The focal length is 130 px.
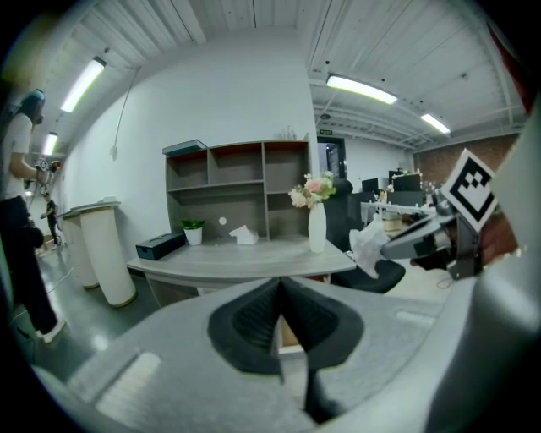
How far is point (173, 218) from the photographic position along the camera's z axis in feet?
2.241

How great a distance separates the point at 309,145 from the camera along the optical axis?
0.626 meters

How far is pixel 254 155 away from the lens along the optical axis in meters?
0.729

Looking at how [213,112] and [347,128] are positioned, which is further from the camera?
[347,128]

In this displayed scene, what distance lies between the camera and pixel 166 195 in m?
0.629

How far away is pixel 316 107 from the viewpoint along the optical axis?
1822mm

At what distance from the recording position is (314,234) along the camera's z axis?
1.652ft

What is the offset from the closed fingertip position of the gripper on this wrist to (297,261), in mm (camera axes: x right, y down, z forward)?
(77, 123, 345)

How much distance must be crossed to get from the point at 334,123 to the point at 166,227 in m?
3.636

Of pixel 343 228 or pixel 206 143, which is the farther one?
pixel 343 228

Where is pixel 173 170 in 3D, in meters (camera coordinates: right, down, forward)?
(-0.657, -0.287, 0.675)

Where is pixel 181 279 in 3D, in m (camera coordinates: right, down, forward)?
(-0.381, 0.265, 0.417)

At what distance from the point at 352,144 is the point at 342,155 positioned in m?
0.483

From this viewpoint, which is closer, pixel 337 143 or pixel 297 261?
pixel 297 261

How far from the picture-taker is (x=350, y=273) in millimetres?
719

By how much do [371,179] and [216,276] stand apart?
10.683 ft

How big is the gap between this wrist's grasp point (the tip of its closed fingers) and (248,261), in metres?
0.403

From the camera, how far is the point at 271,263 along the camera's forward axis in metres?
0.456

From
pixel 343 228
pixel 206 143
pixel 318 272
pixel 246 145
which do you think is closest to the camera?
pixel 318 272

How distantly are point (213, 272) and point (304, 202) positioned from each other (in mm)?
414

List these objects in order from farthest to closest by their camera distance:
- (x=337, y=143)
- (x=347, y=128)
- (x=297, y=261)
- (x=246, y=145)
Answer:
(x=337, y=143) > (x=347, y=128) > (x=246, y=145) > (x=297, y=261)

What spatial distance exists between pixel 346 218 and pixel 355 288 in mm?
612

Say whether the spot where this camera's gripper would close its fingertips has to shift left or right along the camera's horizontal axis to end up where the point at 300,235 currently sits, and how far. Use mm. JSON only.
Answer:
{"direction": "right", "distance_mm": 148}

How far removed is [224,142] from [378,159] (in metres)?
4.189

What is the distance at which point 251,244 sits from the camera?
0.652 meters

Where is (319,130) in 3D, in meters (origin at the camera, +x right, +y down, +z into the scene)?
(0.951, -1.822, 2.396)

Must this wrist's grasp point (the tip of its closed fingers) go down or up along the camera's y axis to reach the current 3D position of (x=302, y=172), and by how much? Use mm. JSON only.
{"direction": "up", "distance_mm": 307}
